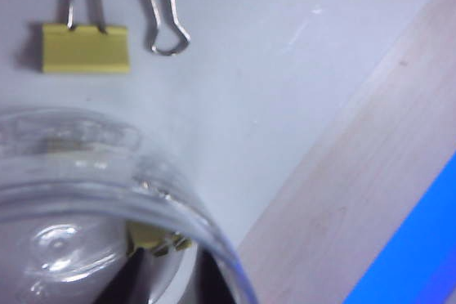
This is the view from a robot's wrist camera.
three-part end effector move to the yellow clip at (79,50): left 0.032m, up 0.039m, forward 0.045m
